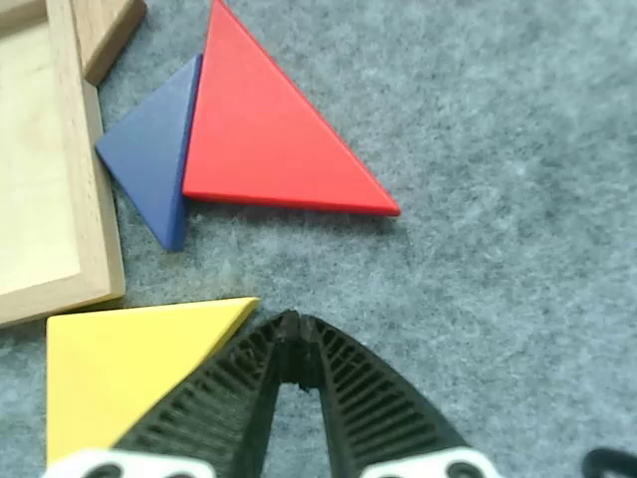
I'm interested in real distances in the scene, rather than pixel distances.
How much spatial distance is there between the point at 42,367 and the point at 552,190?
169 mm

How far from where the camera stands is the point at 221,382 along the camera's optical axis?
0.315 ft

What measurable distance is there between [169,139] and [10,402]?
10.3 centimetres

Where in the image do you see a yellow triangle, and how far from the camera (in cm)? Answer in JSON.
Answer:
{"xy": [125, 363], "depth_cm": 13.1}

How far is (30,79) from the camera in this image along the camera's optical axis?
6.40 inches

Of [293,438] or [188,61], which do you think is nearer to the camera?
[293,438]

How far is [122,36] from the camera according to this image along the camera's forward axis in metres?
0.16

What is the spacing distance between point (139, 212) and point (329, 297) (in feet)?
0.21

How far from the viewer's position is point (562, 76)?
13.0 centimetres

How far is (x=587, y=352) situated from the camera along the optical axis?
0.12m

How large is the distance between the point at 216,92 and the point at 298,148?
34 mm

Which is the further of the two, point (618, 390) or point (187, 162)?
point (187, 162)

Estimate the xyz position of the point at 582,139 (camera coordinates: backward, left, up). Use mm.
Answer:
(-127, -71, 28)

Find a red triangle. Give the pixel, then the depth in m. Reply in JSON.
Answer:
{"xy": [265, 140], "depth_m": 0.136}

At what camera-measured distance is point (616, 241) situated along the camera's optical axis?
12.3cm

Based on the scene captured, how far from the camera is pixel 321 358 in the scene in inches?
4.19

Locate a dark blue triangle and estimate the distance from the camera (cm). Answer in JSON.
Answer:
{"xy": [151, 158], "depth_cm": 14.3}

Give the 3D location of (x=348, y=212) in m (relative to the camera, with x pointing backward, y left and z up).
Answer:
(-0.138, -0.006, 0.008)

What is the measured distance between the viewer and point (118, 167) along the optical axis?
0.14m

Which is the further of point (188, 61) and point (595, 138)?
point (188, 61)
